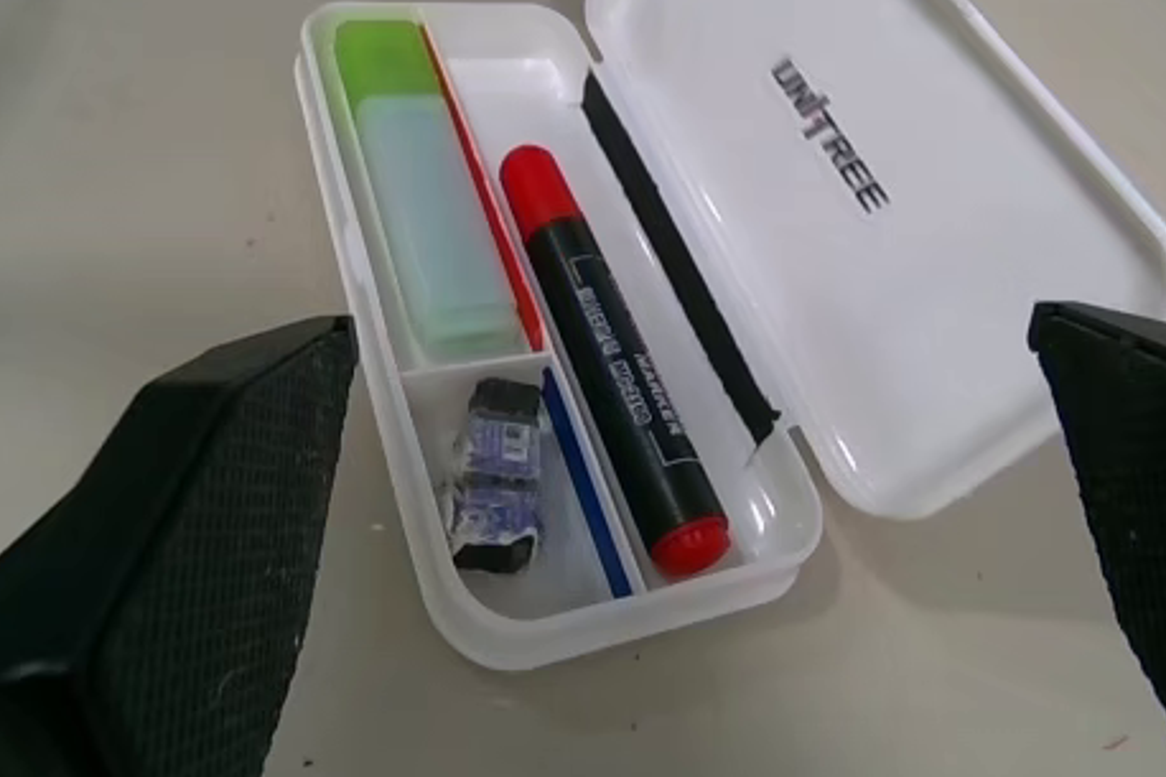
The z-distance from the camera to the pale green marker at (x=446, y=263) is 25 centimetres.
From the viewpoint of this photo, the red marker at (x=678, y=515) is 22 centimetres away.
